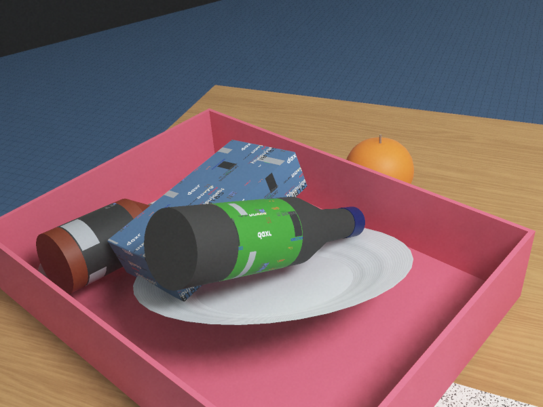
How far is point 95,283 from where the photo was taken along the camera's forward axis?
0.62 meters

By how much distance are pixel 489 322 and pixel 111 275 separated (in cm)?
35.8

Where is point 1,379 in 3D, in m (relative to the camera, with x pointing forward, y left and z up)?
(0.533, 0.230, -0.150)

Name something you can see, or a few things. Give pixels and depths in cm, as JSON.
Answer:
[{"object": "bottle", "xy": [239, 238], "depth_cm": 46.1}]

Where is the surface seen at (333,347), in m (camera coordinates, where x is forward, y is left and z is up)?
(0.532, -0.053, -0.123)

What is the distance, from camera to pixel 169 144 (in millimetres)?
723

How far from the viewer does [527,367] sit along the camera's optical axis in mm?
510

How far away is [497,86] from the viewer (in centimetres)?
255.0

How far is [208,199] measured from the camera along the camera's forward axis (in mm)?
563

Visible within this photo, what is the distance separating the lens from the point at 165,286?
0.46m

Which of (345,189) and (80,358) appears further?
(345,189)

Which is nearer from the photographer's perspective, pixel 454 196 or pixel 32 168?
pixel 454 196

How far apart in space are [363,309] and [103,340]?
0.23 metres

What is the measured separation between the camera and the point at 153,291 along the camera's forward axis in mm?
535

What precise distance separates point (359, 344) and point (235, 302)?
112 mm

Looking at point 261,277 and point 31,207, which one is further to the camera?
point 31,207

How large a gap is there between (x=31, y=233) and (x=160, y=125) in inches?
73.36

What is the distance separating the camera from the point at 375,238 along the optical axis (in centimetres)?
60.3
